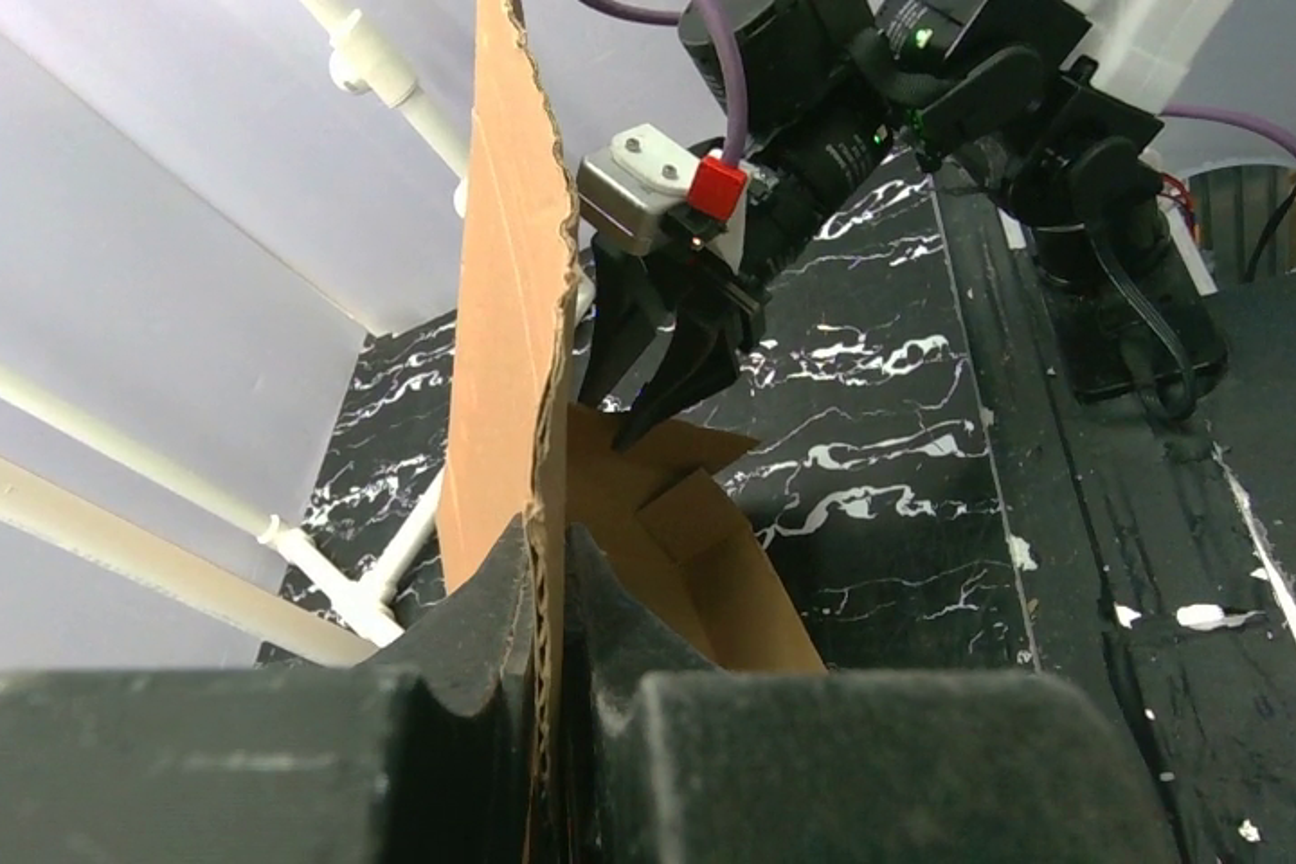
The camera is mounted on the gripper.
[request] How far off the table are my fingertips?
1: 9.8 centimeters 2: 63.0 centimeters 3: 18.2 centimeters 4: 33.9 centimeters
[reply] 4
